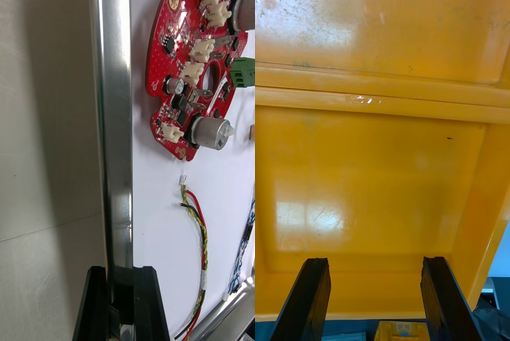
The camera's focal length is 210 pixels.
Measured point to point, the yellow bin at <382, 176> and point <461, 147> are 109 mm apart.
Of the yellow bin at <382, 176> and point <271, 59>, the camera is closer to point <271, 59>.
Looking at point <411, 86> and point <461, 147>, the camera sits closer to point <411, 86>.
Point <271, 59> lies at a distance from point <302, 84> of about 82 mm.
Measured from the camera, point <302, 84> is 175 mm away.
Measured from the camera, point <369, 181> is 283 mm away.
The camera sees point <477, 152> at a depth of 278 mm.
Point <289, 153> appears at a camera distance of 261 mm.
